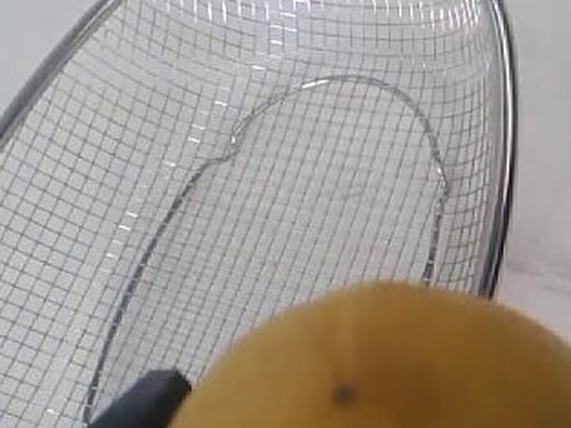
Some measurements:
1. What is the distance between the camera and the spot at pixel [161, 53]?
approx. 39.0 cm
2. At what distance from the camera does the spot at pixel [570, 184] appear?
approx. 31.8 cm
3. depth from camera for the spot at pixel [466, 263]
approx. 32.0 cm
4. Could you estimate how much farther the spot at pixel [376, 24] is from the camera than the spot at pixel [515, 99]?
approx. 9.2 cm
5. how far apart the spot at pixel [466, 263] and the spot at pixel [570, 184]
approx. 4.8 cm
